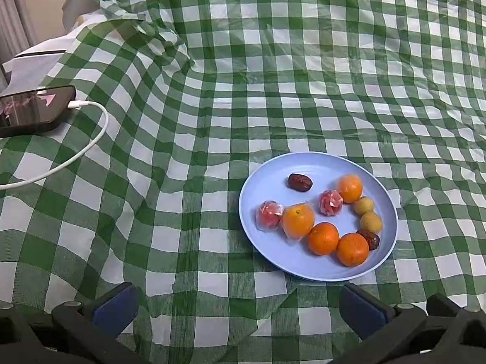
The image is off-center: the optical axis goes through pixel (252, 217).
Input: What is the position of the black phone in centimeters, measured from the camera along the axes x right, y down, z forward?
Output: -21.7, -10.6, 26.2
